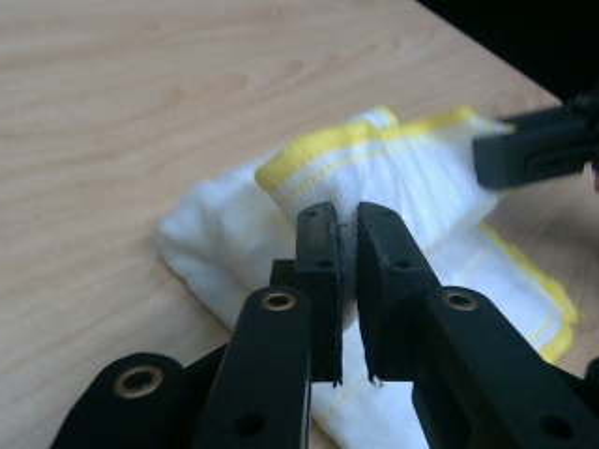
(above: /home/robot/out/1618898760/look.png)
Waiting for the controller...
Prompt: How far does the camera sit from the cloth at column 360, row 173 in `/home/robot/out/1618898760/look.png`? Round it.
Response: 12 cm

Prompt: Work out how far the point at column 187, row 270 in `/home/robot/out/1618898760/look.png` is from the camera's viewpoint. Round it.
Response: 15 cm

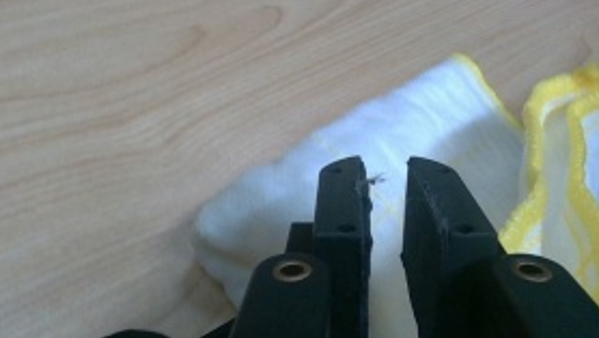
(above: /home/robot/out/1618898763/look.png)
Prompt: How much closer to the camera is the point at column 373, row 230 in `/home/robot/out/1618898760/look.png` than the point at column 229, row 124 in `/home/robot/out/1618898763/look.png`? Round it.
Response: 9 cm

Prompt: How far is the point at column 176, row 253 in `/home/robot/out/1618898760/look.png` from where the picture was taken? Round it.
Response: 15 cm

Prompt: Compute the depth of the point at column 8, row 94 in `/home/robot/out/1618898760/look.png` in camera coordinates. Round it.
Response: 18 cm

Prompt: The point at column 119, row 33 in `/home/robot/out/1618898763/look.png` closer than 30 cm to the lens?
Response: yep

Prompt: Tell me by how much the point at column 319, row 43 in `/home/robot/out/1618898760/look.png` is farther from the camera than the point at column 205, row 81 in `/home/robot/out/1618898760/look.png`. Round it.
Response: 7 cm

